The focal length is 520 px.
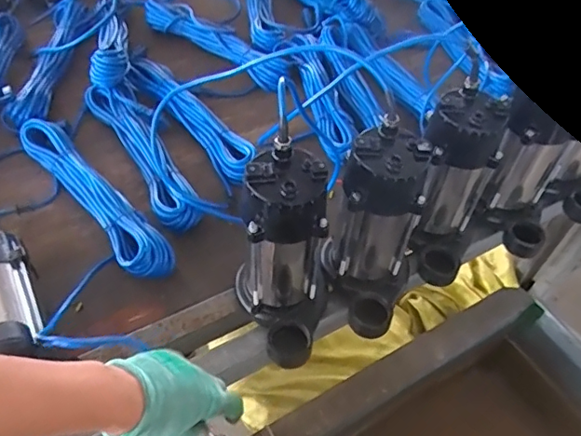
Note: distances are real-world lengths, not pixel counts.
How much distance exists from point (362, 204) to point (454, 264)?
8.25 inches

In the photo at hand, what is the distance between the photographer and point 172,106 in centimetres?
84.3

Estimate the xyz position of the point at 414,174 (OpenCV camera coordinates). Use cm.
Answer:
(13.2, -4.6, 55.2)

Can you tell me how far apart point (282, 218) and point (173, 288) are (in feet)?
0.817

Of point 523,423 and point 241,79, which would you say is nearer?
point 523,423

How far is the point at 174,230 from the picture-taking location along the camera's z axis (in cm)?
73.7

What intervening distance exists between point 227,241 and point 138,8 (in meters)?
0.576

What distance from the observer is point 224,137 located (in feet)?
2.770

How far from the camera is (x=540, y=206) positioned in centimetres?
79.7

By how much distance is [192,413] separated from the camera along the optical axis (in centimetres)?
48.6

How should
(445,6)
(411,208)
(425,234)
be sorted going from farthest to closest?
1. (445,6)
2. (425,234)
3. (411,208)

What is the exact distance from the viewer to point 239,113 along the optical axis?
0.983 metres

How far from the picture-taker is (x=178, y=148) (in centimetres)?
86.0

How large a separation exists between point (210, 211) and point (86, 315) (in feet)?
0.699

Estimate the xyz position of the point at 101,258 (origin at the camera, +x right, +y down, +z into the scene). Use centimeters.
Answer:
(-26.2, 5.6, 72.2)

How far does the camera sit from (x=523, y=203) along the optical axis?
781 millimetres

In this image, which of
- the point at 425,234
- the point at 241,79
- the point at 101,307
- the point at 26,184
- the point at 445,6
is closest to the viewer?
the point at 101,307

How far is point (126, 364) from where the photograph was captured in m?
0.492

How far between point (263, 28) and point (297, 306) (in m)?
0.624

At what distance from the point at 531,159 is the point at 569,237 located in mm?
590

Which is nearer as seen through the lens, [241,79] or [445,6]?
[241,79]

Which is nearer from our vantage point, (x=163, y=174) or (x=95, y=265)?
(x=95, y=265)

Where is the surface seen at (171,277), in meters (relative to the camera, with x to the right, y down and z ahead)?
(-0.161, 0.080, 0.704)
